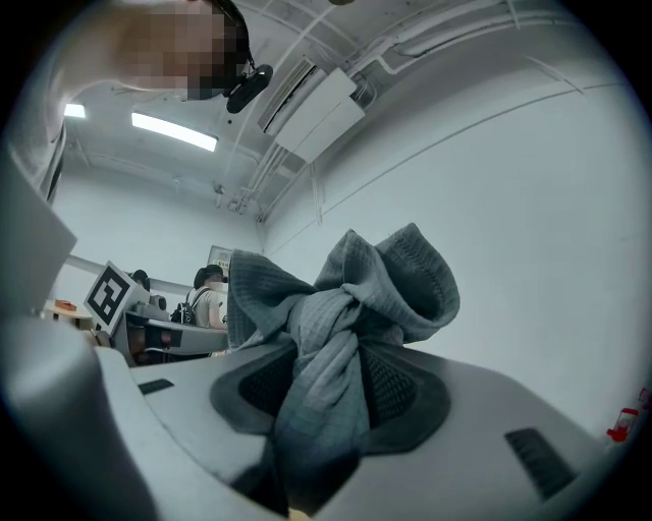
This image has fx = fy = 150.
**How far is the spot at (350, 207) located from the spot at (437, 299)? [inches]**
52.6

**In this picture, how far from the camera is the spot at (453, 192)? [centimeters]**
68.9

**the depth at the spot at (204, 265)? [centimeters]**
220.5

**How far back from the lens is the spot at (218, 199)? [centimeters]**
236.7

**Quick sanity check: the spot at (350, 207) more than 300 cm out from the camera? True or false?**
false

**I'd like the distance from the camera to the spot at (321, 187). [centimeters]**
182.1

